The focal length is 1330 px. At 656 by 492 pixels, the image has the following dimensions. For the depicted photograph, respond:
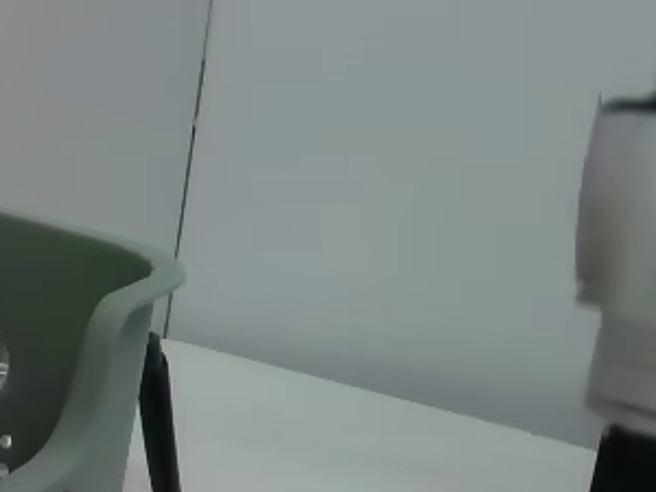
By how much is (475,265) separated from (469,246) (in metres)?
0.015

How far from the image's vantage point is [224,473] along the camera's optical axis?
0.742 meters

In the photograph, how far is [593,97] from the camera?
2.990ft

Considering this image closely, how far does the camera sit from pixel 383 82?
94.5 cm

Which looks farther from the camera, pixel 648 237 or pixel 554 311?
pixel 554 311

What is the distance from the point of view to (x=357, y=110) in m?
0.952

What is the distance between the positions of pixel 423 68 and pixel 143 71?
0.639 feet

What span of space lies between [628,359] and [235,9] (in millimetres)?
654

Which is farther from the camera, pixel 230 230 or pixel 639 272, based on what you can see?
pixel 230 230

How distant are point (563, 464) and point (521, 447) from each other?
0.032 metres

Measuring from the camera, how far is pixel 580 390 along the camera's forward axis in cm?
94.3

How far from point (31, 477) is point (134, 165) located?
2.022 ft

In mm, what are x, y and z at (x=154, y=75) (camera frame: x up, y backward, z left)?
(117, -915, 119)

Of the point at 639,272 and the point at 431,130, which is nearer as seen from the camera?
the point at 639,272

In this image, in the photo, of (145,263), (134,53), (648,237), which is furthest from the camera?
(134,53)

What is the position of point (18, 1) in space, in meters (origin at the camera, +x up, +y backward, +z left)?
(0.137, -0.749, 0.173)

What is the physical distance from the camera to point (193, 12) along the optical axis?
950 mm

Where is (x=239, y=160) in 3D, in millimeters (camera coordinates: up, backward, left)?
(63, -979, 65)

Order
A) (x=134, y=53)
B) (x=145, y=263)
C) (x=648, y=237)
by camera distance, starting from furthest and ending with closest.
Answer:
(x=134, y=53) → (x=145, y=263) → (x=648, y=237)

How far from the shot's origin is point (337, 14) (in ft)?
3.100

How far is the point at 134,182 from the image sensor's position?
3.024 ft

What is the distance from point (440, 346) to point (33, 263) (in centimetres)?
57.0

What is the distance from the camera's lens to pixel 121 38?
0.863 metres
